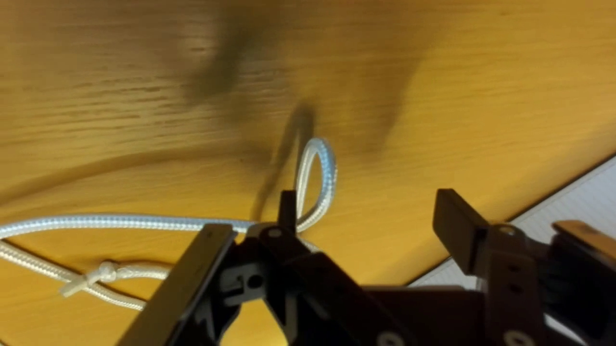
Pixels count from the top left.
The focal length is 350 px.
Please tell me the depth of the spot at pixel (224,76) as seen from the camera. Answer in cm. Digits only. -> 13.5
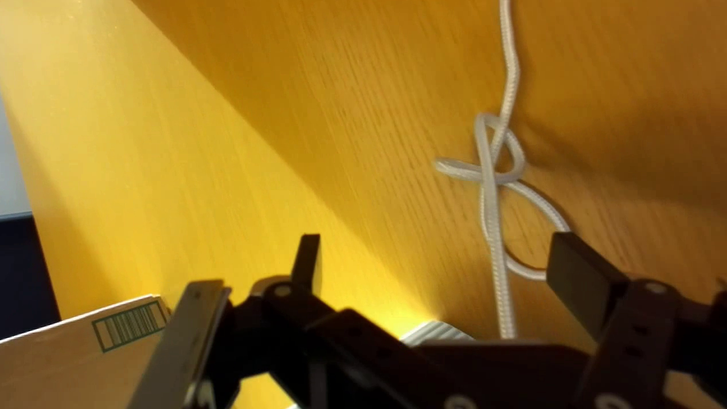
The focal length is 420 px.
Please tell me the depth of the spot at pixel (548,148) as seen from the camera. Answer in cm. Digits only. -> 24.5
